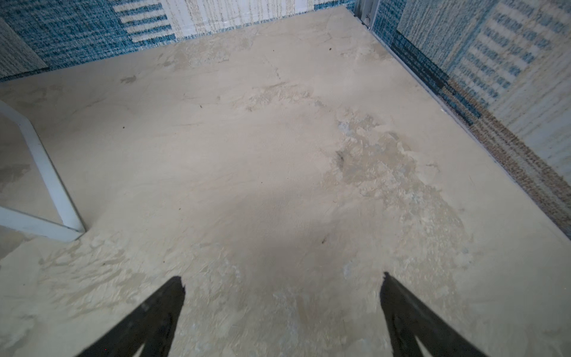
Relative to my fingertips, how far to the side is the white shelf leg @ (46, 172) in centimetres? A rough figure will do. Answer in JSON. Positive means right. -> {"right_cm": -25}
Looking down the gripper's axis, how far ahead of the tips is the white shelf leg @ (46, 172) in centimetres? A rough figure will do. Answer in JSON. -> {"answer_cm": 13}
